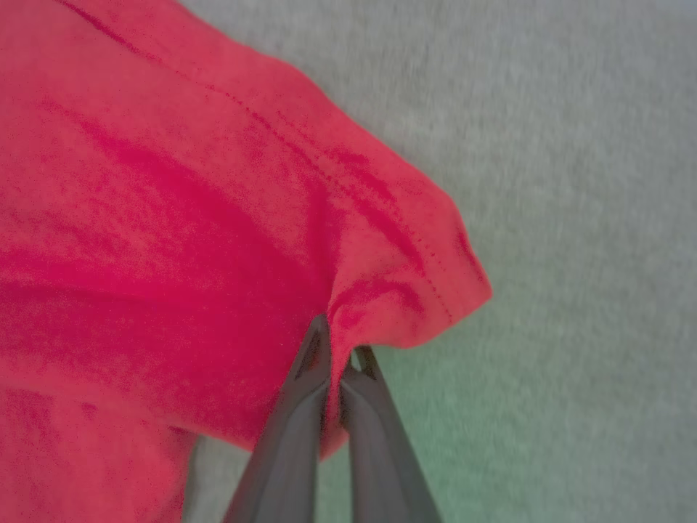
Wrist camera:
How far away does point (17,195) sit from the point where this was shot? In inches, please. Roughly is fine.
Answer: Roughly 4 in from the viewpoint.
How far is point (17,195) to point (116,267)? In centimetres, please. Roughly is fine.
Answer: Just about 4 cm.
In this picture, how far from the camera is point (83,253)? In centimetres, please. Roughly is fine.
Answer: Roughly 11 cm from the viewpoint.
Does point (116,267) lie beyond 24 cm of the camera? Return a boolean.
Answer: False
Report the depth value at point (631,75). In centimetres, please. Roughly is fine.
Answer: Roughly 16 cm from the viewpoint.
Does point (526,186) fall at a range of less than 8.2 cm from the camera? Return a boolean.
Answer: False
